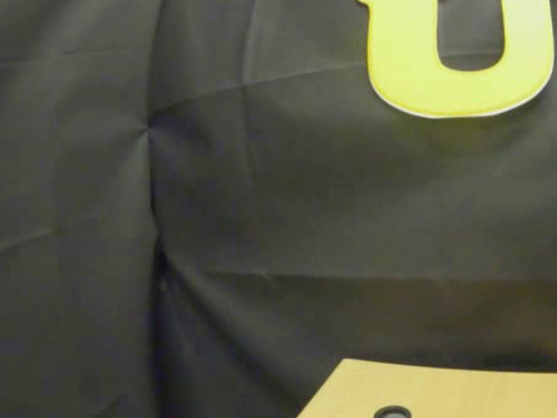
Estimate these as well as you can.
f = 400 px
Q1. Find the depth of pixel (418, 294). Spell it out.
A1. Sixty-six centimetres

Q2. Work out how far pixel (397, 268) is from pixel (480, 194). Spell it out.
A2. Twenty-one centimetres

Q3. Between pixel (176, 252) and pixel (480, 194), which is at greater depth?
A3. Pixel (176, 252)

